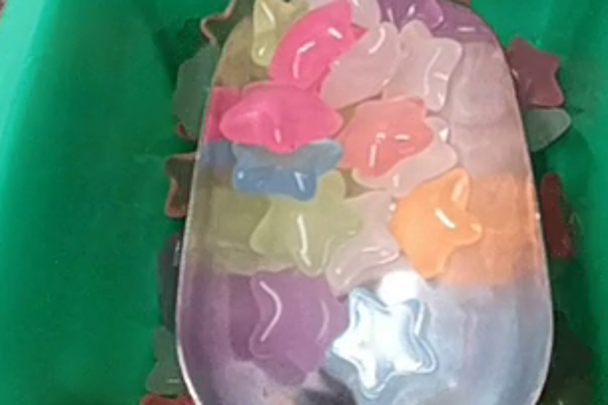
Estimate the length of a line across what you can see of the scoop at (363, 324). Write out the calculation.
Real span: about 6.0 cm
Endpoints: (178, 336), (550, 312)
Apparent span = sqrt((550 - 178)^2 + (336 - 312)^2) = 373 px
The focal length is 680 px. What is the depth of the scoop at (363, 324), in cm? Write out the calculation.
Distance = focal length * real span / apparent span = 680 * 6.0 / 373 = 10.9 cm
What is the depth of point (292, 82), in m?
0.131
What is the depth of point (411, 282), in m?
0.111
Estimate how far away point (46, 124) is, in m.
0.097
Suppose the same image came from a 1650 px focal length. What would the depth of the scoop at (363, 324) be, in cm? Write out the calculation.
Distance = focal length * real span / apparent span = 1650 * 6.0 / 373 = 26.5 cm
